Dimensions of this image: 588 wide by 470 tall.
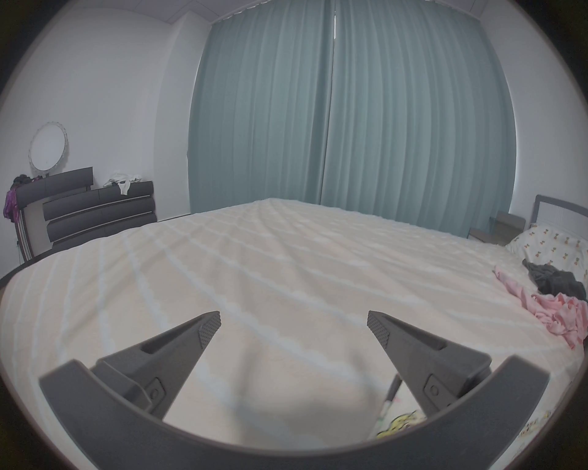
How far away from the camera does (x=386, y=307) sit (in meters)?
0.20

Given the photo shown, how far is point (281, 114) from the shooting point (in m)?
1.11

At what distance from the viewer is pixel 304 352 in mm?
134

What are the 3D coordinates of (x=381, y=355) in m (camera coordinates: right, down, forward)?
(0.092, 0.127, 0.128)

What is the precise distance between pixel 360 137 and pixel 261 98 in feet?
3.04

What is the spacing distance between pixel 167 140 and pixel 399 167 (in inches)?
90.36

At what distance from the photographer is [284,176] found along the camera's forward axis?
4.081 ft

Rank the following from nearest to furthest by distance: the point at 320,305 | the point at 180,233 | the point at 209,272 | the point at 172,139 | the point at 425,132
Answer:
the point at 320,305 → the point at 209,272 → the point at 180,233 → the point at 425,132 → the point at 172,139

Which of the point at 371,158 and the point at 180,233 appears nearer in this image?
the point at 180,233

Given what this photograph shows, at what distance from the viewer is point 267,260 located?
300 mm

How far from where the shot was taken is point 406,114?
795 millimetres

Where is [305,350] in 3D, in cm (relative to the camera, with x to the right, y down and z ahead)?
(1.2, 11.6, 13.7)

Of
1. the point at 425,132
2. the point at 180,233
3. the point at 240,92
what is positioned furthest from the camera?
the point at 240,92

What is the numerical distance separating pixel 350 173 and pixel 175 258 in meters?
1.14

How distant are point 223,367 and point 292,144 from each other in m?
1.33

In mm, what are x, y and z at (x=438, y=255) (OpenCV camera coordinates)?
(452, 65, 385)

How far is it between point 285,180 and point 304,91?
2.461ft

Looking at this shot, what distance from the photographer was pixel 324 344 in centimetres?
14.5

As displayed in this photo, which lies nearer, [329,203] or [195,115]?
[329,203]

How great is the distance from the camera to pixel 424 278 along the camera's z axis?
26.8 centimetres

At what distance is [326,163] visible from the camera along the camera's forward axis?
108.8cm

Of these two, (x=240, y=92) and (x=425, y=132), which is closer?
(x=425, y=132)

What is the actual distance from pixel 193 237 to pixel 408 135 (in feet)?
4.46
